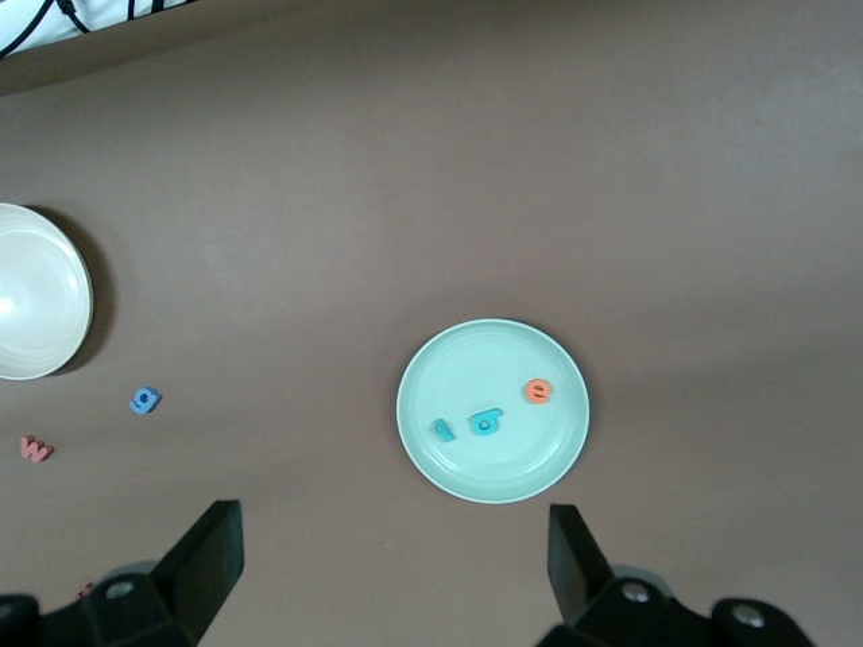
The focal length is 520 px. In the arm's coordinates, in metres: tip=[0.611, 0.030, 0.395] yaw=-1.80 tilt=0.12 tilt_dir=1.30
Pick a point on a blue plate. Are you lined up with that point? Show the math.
Blue plate: pixel (492, 441)
Where the gripper would land: (466, 341)
Error right in the image ≈ 0.027 m
Error up in the image ≈ -0.111 m
Image right, in the arm's axes = (cos(yaw), sin(yaw)) = (cos(-1.80), sin(-1.80)) = (-0.227, -0.974)
Image up, in the arm's axes = (-sin(yaw), cos(yaw)) = (0.974, -0.227)
Move = error right · image right + error up · image up = 0.027 · (-0.227, -0.974) + (-0.111) · (0.974, -0.227) = (-0.114, -0.001) m
Target = tip + move = (0.611, 0.030) + (-0.114, -0.001) = (0.497, 0.029) m
Length of the move = √((-0.114)² + (-0.001)²) = 0.114 m
Lined up (within 0.02 m)? 0.114 ≥ 0.02, so no
